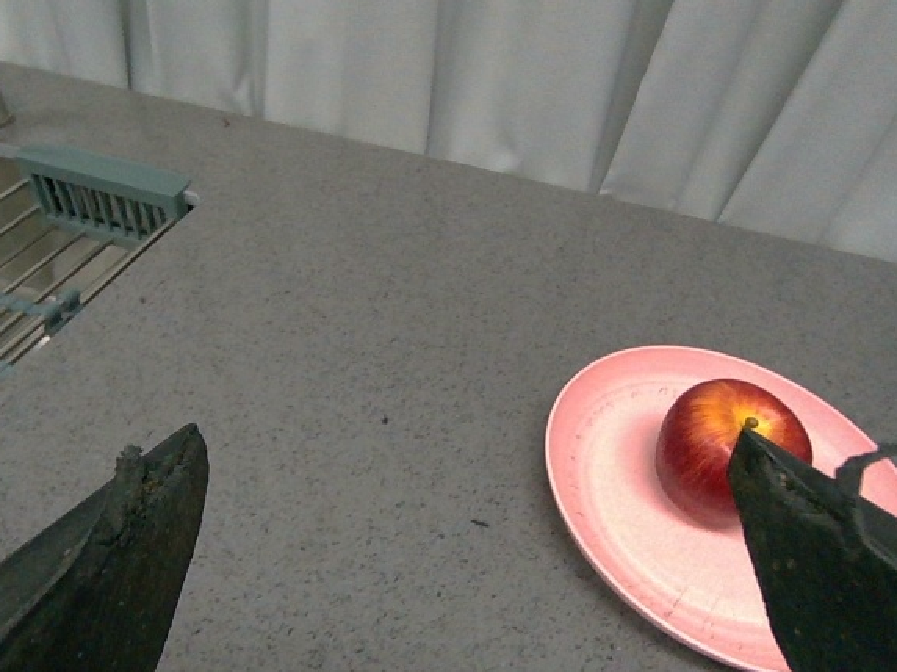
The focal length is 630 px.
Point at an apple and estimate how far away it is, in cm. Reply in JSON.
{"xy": [706, 419], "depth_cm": 34.6}
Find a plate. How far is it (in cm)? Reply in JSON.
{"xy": [681, 572], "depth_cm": 35.2}
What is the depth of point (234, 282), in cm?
52.4
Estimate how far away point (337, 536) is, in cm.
35.9
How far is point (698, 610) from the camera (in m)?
0.337
